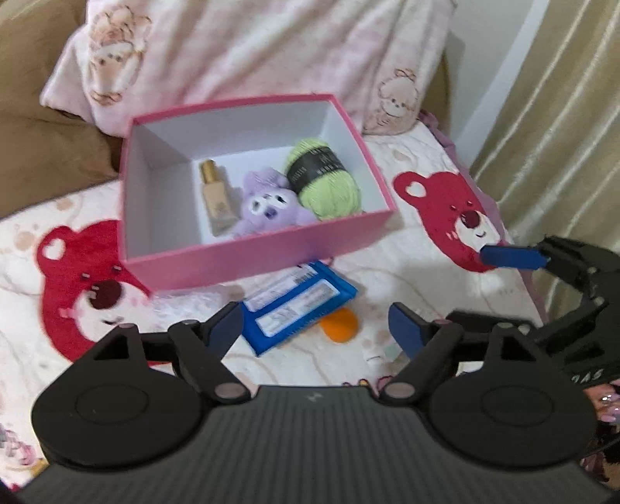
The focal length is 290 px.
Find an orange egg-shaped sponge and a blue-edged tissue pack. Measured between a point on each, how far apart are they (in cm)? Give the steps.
Orange egg-shaped sponge: pixel (341, 324), depth ≈ 33.1 cm
Blue-edged tissue pack: pixel (310, 291), depth ≈ 34.1 cm
Difference across the image ≈ 5.2 cm
Depth difference = 34.1 − 33.1 = 1.0 cm
Distance = √(difference across the image² + depth difference²) = √(5.2² + 1.0²) = 5.3 cm
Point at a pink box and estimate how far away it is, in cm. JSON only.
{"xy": [169, 258], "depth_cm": 25.0}
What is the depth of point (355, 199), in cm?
38.2
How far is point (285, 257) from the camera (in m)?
0.346
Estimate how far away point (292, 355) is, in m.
0.331
